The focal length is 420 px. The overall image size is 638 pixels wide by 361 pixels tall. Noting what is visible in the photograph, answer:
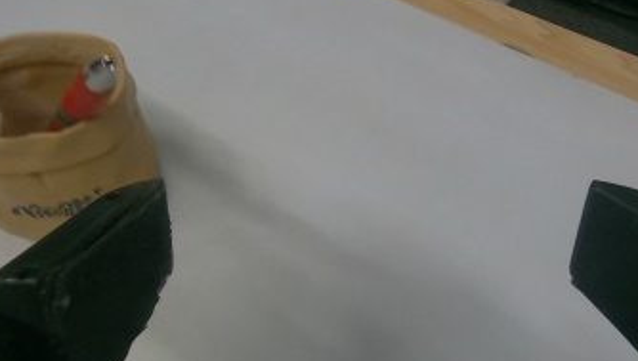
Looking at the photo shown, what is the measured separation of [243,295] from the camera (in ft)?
0.68

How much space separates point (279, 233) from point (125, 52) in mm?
188

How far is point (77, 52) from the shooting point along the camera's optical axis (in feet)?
0.65

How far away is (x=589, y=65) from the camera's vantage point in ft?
1.20

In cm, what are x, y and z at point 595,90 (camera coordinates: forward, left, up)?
(31.4, -21.4, 6.9)

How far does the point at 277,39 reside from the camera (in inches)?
12.77

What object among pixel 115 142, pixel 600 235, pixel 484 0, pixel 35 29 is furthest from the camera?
pixel 484 0

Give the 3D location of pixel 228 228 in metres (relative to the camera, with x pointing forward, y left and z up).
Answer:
(0.228, 0.049, -0.026)

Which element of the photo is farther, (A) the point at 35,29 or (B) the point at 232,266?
(A) the point at 35,29

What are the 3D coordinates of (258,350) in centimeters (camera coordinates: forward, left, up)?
(19.3, 2.8, -7.9)

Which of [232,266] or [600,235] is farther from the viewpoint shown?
[232,266]

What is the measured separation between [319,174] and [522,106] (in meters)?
0.16

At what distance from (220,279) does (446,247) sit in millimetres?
122

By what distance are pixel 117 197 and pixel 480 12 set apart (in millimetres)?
415

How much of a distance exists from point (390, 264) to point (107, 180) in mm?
144

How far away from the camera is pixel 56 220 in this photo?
0.19m

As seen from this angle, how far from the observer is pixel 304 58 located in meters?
0.31

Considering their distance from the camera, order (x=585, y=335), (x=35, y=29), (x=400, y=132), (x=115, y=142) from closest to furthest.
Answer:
1. (x=115, y=142)
2. (x=585, y=335)
3. (x=400, y=132)
4. (x=35, y=29)

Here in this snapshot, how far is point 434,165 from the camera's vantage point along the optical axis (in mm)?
262

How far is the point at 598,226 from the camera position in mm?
79

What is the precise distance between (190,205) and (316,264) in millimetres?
79

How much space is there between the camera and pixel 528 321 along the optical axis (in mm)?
208

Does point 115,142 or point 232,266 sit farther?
point 232,266
